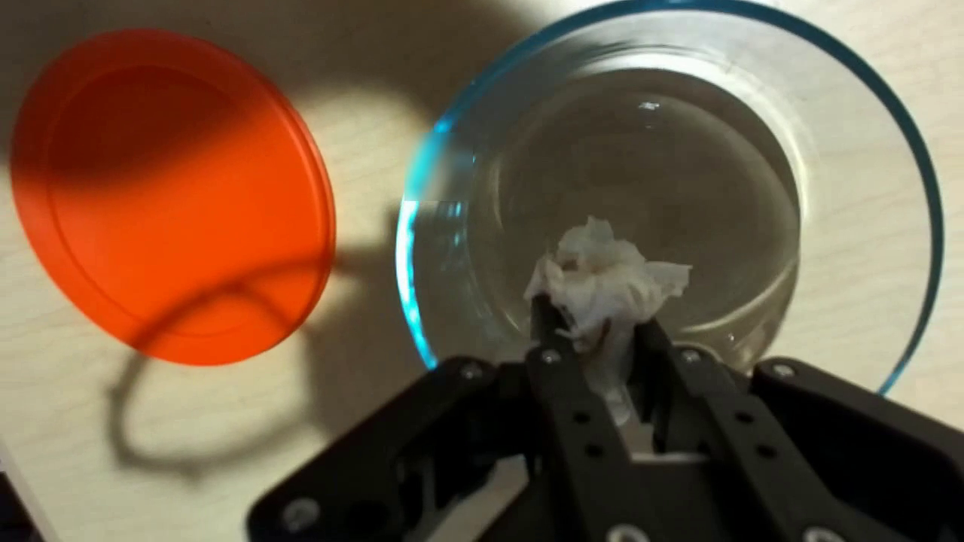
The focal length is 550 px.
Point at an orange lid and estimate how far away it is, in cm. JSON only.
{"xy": [172, 190], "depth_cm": 25.4}
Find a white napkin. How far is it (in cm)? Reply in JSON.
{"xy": [607, 287], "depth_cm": 15.1}
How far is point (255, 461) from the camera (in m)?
0.299
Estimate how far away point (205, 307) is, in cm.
26.9
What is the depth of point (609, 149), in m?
0.222
